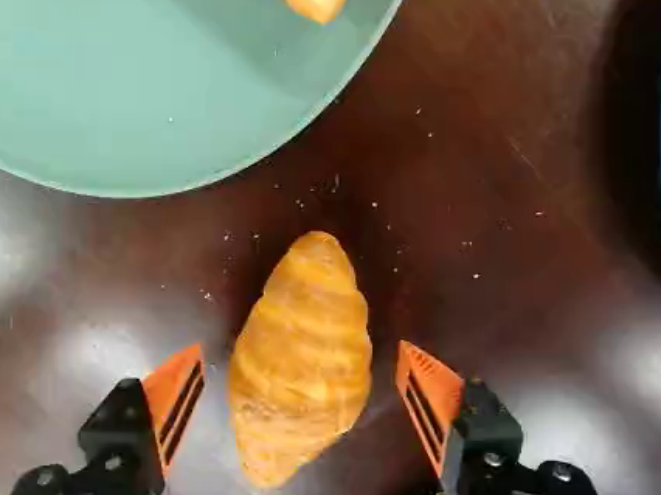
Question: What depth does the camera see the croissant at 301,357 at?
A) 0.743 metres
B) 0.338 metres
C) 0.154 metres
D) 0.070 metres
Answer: C) 0.154 metres

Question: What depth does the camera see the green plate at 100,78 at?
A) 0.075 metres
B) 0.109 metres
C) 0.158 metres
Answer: C) 0.158 metres

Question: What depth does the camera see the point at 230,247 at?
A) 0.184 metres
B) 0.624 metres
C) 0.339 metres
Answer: A) 0.184 metres

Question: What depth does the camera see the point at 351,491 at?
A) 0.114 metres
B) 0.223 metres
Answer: B) 0.223 metres

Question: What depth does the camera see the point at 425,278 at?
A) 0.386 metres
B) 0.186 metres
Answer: B) 0.186 metres

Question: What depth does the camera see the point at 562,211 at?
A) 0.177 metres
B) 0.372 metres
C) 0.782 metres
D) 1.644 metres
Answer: A) 0.177 metres

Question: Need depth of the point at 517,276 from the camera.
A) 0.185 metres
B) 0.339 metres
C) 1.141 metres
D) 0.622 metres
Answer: A) 0.185 metres

